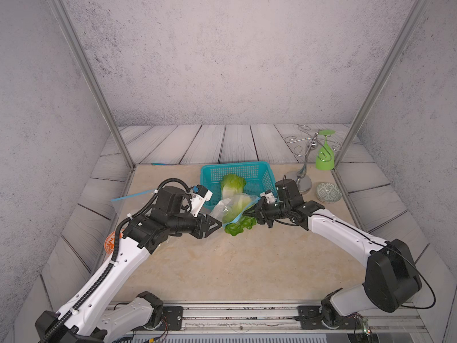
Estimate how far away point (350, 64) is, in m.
0.869
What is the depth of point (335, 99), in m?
0.984
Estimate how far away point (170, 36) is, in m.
0.793
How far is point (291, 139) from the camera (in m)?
0.960
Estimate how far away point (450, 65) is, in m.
0.634
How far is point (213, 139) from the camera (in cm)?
114.4
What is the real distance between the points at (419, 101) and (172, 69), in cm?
90.9
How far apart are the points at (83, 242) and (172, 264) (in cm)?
35.5
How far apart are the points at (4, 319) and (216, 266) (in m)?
0.619
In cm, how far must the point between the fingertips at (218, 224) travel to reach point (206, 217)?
8.3
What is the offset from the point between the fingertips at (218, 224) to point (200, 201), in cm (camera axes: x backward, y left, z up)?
5.9, 5.3, 7.9
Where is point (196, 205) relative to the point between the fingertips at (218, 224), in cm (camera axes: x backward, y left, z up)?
6.2, 6.6, 6.7
